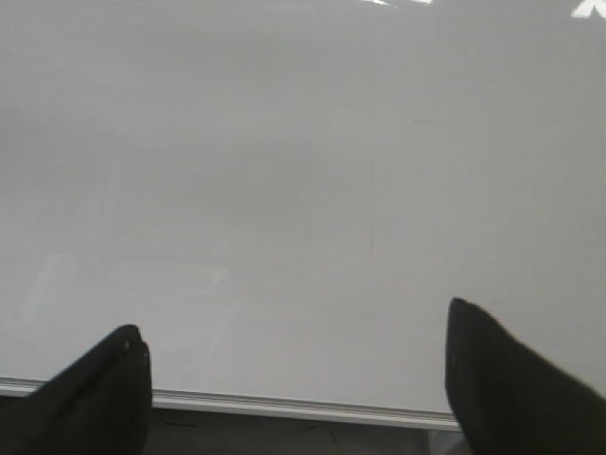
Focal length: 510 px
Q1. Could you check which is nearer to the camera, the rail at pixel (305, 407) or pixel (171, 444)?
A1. It's the rail at pixel (305, 407).

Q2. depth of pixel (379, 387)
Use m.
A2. About 0.434 m from the camera.

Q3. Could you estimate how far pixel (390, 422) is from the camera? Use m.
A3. I'd estimate 0.439 m.

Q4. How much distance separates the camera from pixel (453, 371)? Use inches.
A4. Around 4.5 in.

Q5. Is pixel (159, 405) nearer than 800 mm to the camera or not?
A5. Yes

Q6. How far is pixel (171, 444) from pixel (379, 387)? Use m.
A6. I get 0.809 m.

